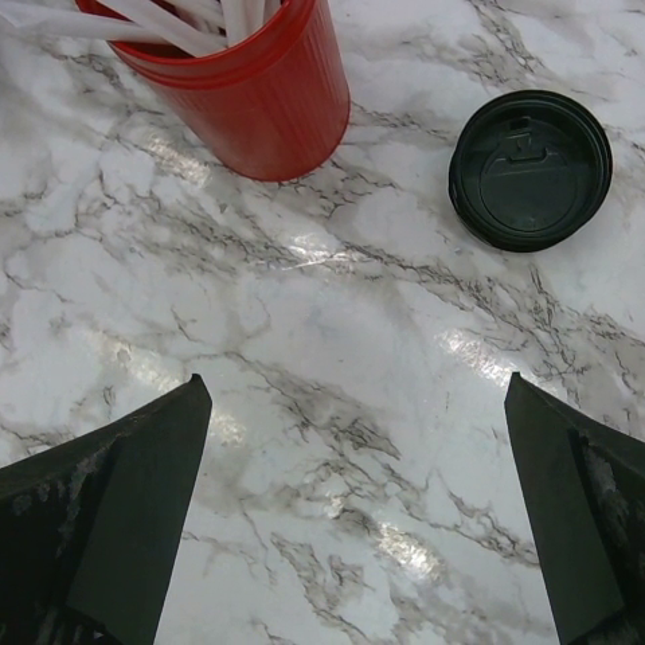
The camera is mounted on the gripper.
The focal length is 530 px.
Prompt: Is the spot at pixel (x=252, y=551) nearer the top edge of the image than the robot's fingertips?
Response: No.

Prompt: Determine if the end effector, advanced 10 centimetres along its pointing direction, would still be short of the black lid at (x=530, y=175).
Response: Yes.

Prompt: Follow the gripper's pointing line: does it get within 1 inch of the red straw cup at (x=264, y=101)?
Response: No.

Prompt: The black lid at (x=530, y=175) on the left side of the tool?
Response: No.

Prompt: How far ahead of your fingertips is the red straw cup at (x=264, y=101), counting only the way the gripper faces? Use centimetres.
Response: About 16.8 centimetres.

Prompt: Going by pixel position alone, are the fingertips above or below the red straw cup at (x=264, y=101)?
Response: Below.

